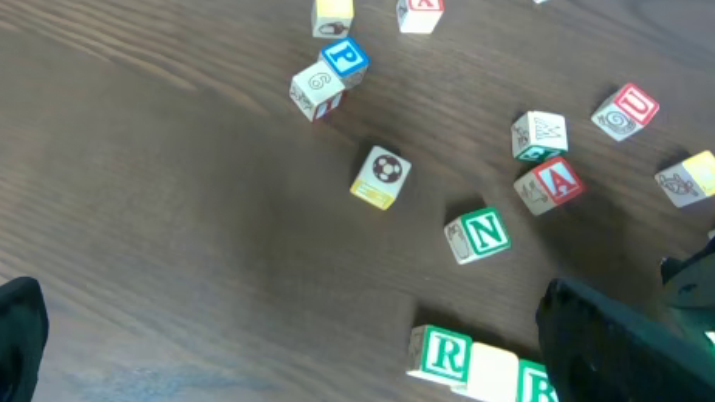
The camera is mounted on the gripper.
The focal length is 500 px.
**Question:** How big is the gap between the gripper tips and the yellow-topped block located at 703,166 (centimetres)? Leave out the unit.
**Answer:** 42.7

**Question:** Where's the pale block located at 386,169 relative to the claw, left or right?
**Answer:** right

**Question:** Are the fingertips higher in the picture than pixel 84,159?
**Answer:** no

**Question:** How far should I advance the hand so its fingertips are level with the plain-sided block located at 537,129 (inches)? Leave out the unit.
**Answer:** 10.8

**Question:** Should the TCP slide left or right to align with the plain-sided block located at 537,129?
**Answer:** right

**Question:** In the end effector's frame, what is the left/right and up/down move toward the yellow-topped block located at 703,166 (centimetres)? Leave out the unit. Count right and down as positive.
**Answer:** 31.7, 12.0

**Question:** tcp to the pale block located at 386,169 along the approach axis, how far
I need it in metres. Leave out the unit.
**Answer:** 0.238

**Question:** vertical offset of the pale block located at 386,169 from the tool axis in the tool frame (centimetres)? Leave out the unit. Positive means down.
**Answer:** 11.0

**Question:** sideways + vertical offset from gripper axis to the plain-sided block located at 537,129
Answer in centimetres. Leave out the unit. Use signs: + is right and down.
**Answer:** 19.0, 9.5

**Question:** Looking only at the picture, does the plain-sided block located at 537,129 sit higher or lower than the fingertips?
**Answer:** higher

